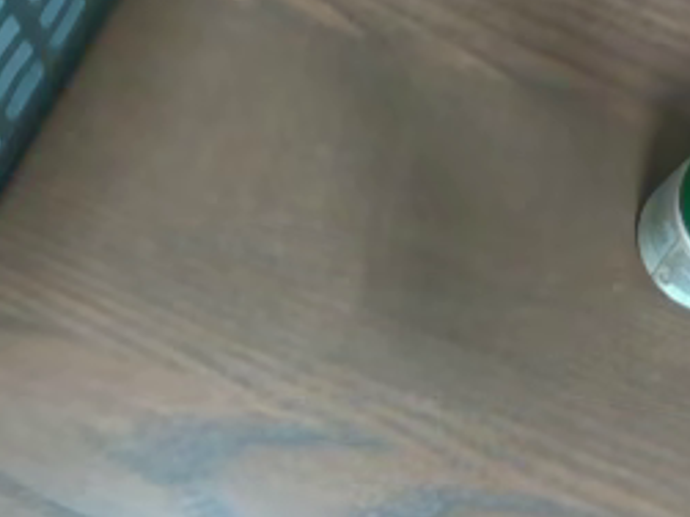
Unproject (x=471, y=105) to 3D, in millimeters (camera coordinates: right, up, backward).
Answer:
(61, 74, -426)

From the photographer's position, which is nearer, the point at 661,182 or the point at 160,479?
the point at 160,479

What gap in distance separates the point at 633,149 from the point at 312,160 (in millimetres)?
153

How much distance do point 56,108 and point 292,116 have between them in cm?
11.3

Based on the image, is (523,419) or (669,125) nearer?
(523,419)

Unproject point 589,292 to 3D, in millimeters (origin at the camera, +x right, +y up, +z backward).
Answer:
(111, -15, -407)

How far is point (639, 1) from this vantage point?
0.44m

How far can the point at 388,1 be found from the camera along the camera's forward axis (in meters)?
0.44

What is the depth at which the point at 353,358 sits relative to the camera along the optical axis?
0.40 m

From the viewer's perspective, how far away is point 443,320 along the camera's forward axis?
404mm

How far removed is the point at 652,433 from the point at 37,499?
0.872ft

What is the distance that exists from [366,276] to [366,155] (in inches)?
2.28

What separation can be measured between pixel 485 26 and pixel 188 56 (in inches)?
5.79

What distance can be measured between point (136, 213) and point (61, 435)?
103 mm

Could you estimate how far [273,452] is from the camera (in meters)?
0.39

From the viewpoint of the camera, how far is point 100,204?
0.41 m

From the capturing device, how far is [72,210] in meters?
0.41

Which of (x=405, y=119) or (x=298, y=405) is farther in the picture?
(x=405, y=119)

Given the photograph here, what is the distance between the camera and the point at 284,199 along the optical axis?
416mm

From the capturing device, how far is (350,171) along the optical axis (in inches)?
16.49

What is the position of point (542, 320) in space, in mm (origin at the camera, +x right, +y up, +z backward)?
(89, -27, -404)
